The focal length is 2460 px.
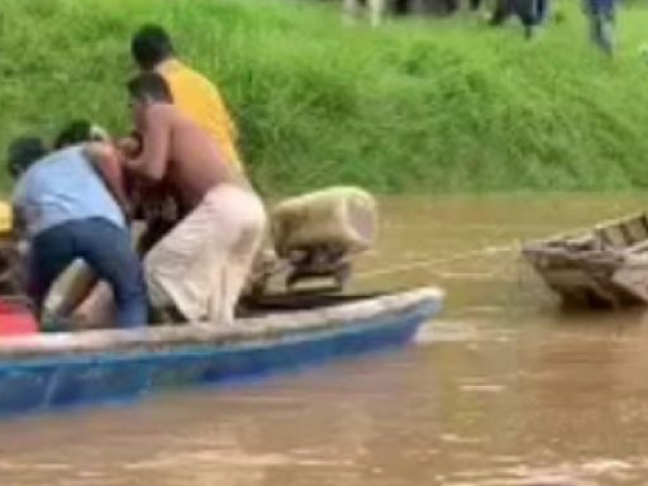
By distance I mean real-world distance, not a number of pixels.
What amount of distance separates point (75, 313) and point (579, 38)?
1314 centimetres

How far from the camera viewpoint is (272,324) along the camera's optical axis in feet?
38.3

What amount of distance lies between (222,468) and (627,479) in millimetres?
1603

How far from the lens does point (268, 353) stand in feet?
38.6

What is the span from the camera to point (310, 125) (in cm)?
2106

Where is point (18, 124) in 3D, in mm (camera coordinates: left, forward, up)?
(2566, 20551, 996)

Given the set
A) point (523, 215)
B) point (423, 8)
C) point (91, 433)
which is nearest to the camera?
point (91, 433)

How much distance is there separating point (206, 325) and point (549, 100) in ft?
37.0

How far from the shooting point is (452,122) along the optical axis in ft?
70.9

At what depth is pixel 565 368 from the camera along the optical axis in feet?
42.1

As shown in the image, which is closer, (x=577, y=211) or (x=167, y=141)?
(x=167, y=141)

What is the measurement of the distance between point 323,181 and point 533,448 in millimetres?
10482

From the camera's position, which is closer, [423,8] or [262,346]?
[262,346]

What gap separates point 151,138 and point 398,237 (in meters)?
7.45

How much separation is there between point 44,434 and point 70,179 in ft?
4.05

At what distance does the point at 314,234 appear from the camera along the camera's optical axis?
13.0 m

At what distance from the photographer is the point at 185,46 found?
21.1 meters

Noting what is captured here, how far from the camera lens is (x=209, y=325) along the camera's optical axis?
1128cm

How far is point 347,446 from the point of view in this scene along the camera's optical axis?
10.5 metres

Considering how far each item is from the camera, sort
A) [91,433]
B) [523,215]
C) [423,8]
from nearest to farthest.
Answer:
[91,433] → [523,215] → [423,8]

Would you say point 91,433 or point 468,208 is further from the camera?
point 468,208

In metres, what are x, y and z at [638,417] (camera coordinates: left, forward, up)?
(-1.44, 11.37, -0.80)

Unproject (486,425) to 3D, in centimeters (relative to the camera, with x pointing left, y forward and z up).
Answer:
(-72, 1101, -81)
